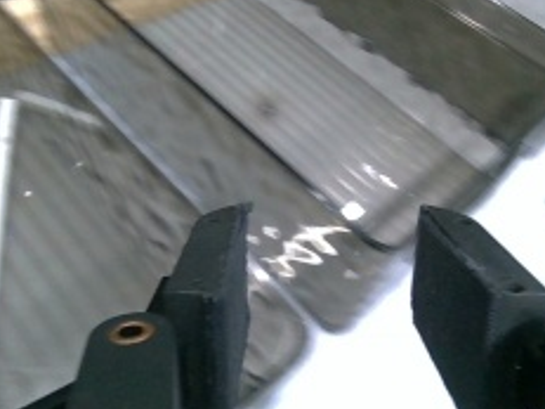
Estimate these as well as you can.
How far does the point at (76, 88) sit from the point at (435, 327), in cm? 17.2 centimetres
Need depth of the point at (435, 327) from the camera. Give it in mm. 88 millimetres
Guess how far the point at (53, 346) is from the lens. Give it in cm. 21.3 centimetres
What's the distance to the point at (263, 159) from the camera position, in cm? 19.8 centimetres
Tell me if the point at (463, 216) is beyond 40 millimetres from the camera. yes
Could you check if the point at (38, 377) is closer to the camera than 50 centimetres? yes
